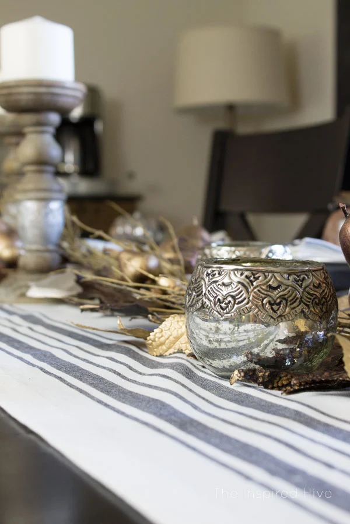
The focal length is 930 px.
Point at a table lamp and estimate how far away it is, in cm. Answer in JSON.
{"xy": [230, 68], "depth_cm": 299.4}
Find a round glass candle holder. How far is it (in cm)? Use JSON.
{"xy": [260, 314], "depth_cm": 54.6}
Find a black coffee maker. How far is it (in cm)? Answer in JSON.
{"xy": [81, 138], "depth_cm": 333.7}
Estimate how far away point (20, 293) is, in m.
0.925
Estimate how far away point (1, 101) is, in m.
0.977
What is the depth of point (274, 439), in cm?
49.8
